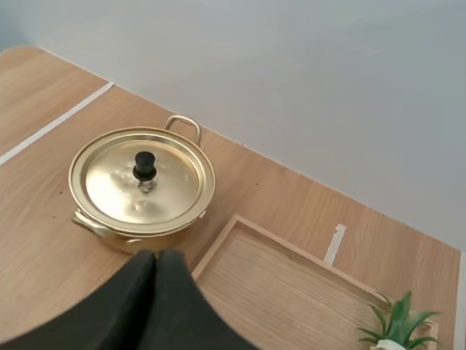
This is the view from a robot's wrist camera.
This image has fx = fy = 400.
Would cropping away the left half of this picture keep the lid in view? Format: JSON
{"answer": "no"}

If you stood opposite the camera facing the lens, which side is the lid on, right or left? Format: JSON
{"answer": "right"}

